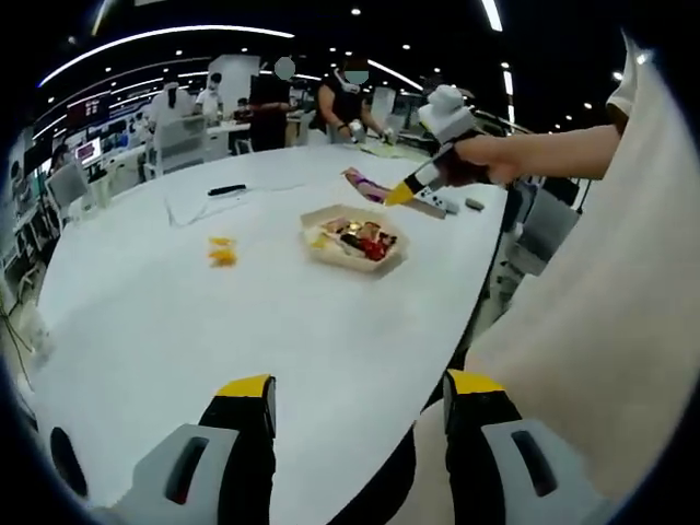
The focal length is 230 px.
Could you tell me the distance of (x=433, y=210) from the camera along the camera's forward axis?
680 mm

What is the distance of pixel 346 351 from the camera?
0.270m

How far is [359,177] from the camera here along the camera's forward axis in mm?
352

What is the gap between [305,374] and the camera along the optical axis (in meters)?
0.236

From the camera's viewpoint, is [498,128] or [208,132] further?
[498,128]

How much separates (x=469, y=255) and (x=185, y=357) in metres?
0.581

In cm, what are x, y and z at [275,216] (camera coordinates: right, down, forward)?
(-18.4, -12.0, 50.5)

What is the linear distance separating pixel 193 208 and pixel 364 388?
1.923ft

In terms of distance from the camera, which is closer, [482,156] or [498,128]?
[482,156]

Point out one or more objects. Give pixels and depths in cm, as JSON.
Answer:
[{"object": "desk", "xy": [164, 318], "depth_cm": 24.2}]

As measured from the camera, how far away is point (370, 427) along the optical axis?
19.8 cm

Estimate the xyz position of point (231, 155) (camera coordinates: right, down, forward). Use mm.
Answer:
(-1574, -1427, 2410)

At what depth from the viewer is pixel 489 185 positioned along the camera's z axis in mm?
1388

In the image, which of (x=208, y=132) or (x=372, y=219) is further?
(x=208, y=132)

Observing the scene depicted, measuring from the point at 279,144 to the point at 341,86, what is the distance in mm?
709

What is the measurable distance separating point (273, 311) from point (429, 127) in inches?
13.01

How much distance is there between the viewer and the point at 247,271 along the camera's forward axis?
0.349 meters

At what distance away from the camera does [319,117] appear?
1468 millimetres
